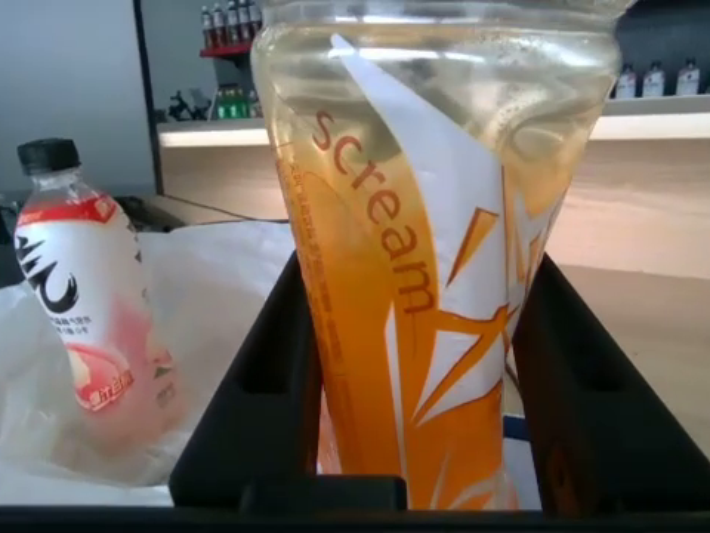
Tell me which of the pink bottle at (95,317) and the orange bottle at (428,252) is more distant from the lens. the pink bottle
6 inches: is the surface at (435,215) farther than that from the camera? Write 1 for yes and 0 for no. 0
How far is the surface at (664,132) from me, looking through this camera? 14 inches
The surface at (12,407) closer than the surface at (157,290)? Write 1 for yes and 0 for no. 1
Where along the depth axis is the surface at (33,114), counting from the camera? 27 inches
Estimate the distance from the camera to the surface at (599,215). 20 inches
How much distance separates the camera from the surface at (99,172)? 27 inches
